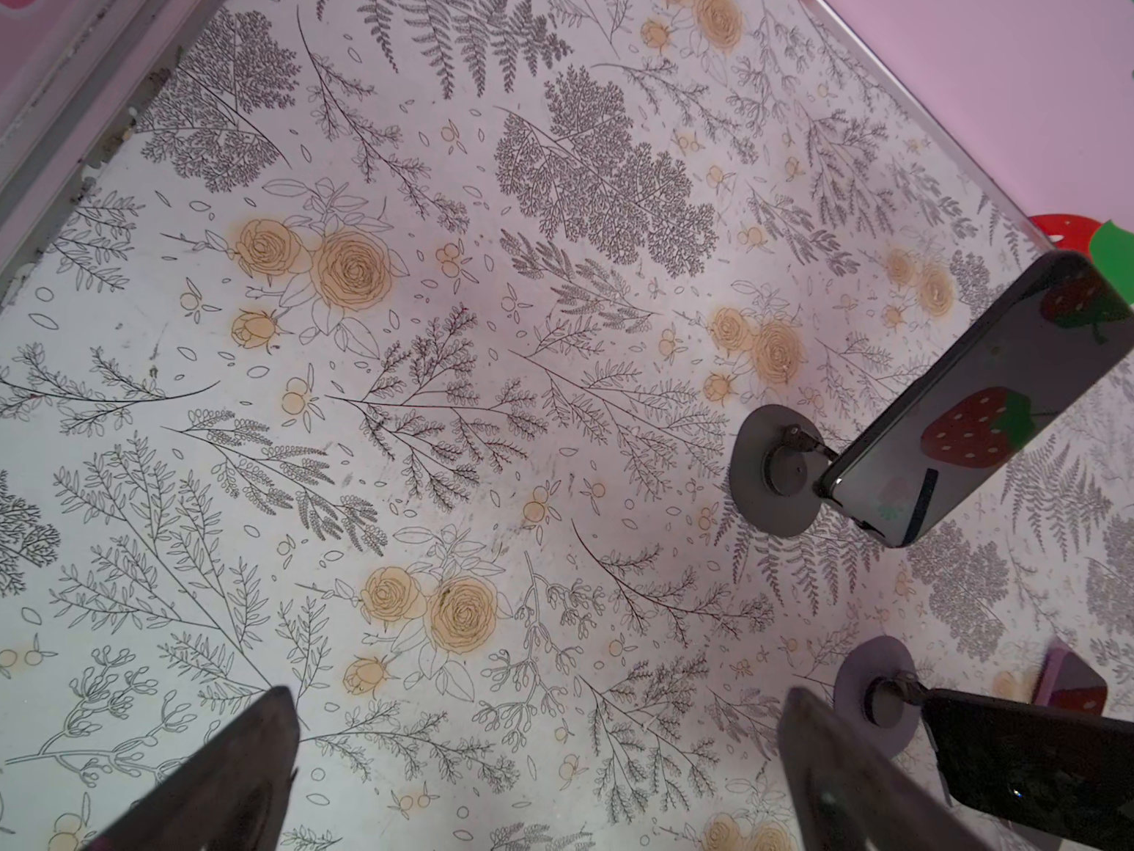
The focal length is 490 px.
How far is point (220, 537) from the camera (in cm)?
23.2
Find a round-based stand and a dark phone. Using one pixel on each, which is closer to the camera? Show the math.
Round-based stand: at (774, 473), depth ~ 32.2 cm
Dark phone: at (1116, 785), depth ~ 24.1 cm
Comparison: 24.1 < 32.2
Closer: dark phone
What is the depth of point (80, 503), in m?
0.216
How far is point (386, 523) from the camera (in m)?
0.254
